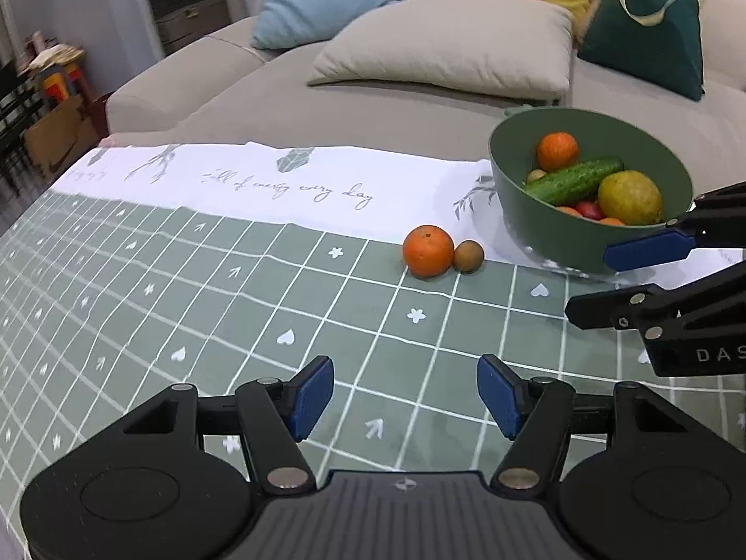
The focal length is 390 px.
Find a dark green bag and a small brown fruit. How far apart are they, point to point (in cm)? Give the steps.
Dark green bag: pixel (645, 22), depth ≈ 48.3 cm
Small brown fruit: pixel (468, 256), depth ≈ 32.8 cm
Gap across the image ≈ 54.8 cm
Depth gap = 48.3 − 32.8 = 15.5 cm
Straight-line distance = √(gap across the image² + depth gap²) = √(54.8² + 15.5²) = 56.9 cm
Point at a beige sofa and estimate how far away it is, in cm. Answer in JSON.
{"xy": [402, 107], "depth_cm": 56.4}
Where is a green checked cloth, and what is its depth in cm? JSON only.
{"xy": [138, 286], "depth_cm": 36.5}
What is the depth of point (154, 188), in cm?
50.5
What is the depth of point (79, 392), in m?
0.276
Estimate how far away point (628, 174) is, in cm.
32.4
